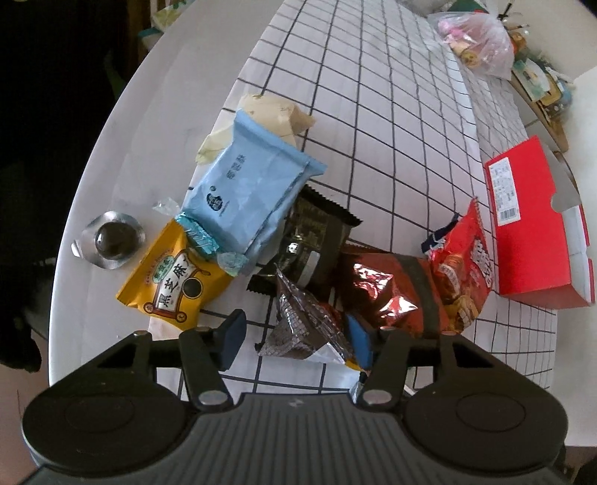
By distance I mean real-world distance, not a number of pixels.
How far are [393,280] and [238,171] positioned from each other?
0.369 feet

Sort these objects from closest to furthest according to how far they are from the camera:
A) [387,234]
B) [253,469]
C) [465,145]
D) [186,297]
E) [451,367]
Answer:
[253,469]
[451,367]
[186,297]
[387,234]
[465,145]

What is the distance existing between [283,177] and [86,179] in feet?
0.46

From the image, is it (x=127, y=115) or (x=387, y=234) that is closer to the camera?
(x=127, y=115)

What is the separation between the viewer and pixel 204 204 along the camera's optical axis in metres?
0.16

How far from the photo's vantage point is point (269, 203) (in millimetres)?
158

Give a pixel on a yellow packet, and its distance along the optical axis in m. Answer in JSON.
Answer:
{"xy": [172, 287], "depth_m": 0.140}

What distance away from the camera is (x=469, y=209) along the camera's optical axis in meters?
0.22

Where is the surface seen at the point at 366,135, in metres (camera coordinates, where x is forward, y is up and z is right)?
(0.250, 0.110, 0.069)

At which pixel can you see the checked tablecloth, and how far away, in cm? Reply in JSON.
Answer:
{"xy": [373, 112], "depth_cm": 26.4}

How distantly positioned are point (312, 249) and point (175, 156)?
11.7 cm

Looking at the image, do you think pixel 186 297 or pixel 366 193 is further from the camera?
pixel 366 193

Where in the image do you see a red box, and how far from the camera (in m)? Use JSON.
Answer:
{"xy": [533, 224], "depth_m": 0.252}

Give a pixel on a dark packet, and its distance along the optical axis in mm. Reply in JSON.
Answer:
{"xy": [316, 234], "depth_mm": 171}

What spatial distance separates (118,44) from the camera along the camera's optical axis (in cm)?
40.0

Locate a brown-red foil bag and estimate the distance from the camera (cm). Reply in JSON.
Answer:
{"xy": [384, 291], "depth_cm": 16.3}

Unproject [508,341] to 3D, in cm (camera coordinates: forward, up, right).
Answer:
(28.0, -12.4, 28.5)

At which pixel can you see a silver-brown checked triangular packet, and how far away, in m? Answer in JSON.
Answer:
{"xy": [302, 324], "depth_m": 0.134}

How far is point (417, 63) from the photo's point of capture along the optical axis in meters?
0.34

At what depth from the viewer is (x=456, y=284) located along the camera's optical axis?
191mm

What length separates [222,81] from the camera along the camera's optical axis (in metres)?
0.21

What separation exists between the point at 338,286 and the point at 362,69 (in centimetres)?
26.4

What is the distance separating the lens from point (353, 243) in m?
0.22
